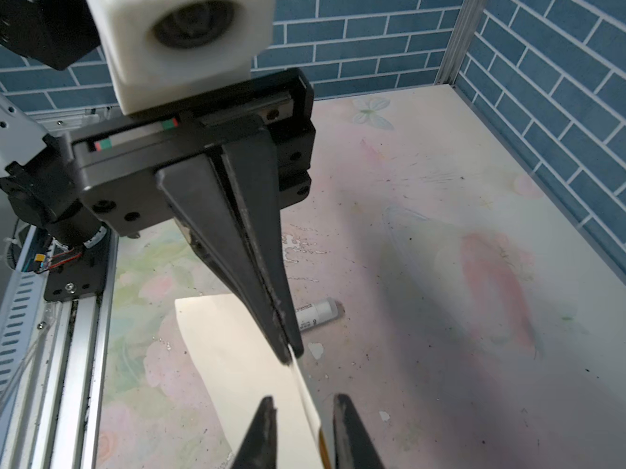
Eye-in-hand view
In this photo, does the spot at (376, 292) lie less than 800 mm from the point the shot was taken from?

Yes.

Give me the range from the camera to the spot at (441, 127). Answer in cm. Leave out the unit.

65.9

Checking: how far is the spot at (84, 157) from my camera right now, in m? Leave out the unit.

0.107

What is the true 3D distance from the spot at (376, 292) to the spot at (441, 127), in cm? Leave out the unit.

39.3

